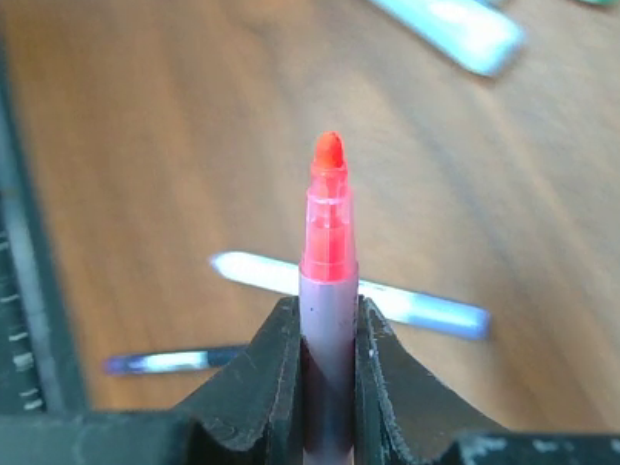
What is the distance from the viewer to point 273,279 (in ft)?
0.88

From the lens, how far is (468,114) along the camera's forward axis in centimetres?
24.9

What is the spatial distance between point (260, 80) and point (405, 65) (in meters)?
0.07

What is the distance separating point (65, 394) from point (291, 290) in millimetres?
150

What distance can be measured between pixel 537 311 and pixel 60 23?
308 millimetres

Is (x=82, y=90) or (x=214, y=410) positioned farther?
(x=82, y=90)

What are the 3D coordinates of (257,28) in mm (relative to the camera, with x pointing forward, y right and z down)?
(299, -26, -100)

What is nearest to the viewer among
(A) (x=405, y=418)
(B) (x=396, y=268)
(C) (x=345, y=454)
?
(A) (x=405, y=418)

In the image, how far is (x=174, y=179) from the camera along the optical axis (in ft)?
1.01

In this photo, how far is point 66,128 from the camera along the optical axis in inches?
13.64

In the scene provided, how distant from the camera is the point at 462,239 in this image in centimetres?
24.3

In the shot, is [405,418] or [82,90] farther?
[82,90]

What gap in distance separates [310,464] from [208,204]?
0.19 m

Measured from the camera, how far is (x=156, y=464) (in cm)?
3.5

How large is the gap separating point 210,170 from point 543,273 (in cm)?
16.3

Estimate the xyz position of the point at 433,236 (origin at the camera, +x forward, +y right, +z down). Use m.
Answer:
(0.249, 0.051, 0.002)

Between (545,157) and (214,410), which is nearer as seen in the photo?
(214,410)

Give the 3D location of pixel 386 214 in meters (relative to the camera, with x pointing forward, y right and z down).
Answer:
(0.258, 0.033, -0.008)

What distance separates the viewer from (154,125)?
31.9cm

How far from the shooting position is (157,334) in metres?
0.30

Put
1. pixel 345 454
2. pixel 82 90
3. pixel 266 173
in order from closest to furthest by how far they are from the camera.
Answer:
pixel 345 454 → pixel 266 173 → pixel 82 90

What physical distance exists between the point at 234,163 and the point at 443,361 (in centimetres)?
13.5

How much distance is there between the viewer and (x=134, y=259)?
0.31 metres
